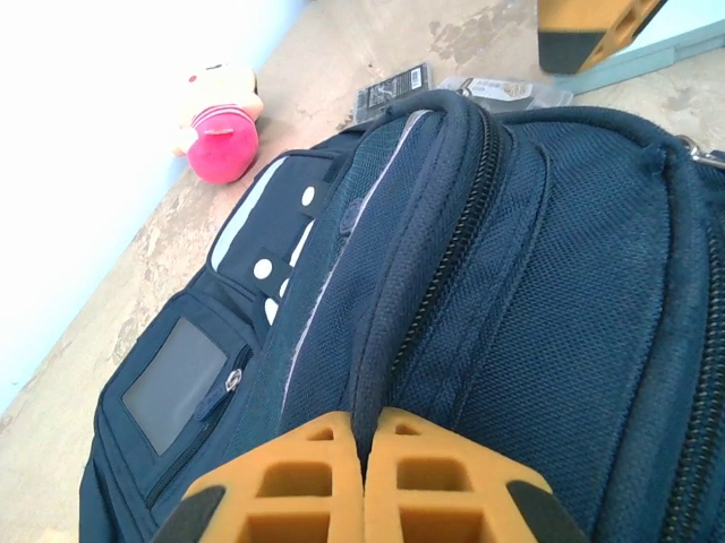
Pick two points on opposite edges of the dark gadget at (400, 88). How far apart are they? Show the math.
Actual size: about 9.0 cm
Opposite edges: (353, 109), (429, 77)
Apparent size = sqrt((429 - 353)^2 + (109 - 77)^2) = 82 px
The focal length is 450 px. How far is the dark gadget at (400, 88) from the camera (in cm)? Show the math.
Depth = focal length * actual size / apparent size = 450 * 9.0 / 82 = 49.4 cm
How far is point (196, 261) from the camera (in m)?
0.489
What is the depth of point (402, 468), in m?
0.070
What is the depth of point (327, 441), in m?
0.076
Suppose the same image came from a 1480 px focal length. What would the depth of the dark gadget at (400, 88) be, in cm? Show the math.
Depth = focal length * actual size / apparent size = 1480 * 9.0 / 82 = 162.4 cm
